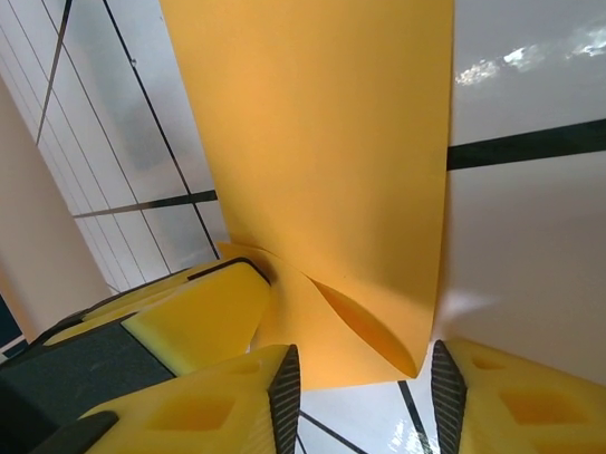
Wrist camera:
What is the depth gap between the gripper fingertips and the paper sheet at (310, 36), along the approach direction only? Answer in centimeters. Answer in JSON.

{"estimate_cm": 2.4}

